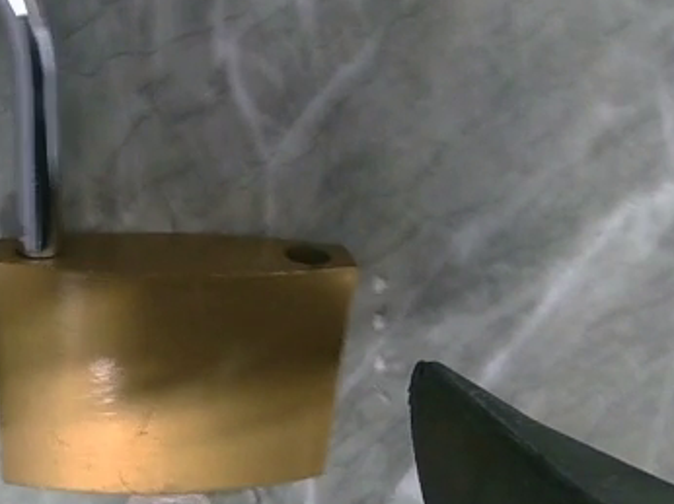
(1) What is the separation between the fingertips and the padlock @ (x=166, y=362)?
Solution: 11 mm
